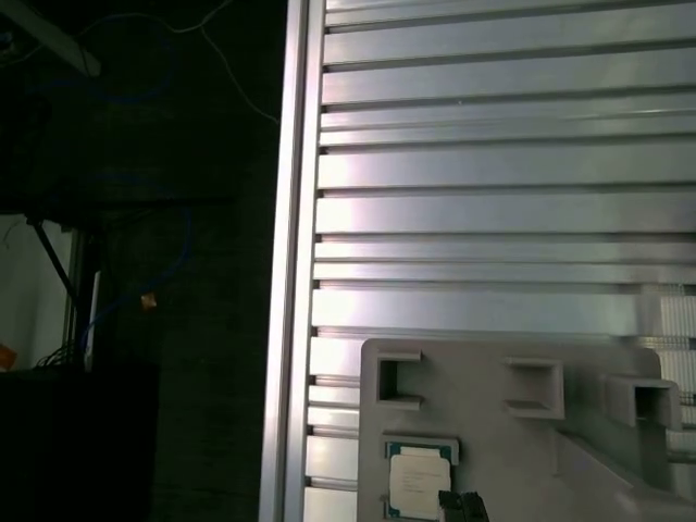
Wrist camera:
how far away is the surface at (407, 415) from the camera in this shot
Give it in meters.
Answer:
approx. 0.34 meters
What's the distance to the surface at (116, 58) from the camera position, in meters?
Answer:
approx. 1.45 meters
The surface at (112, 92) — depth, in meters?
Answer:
approx. 1.45 meters
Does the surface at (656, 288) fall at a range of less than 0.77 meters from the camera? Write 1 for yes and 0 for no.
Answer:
1
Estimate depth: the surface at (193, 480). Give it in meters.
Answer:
approx. 1.34 meters
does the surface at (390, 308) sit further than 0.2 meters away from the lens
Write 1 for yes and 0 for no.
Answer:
1
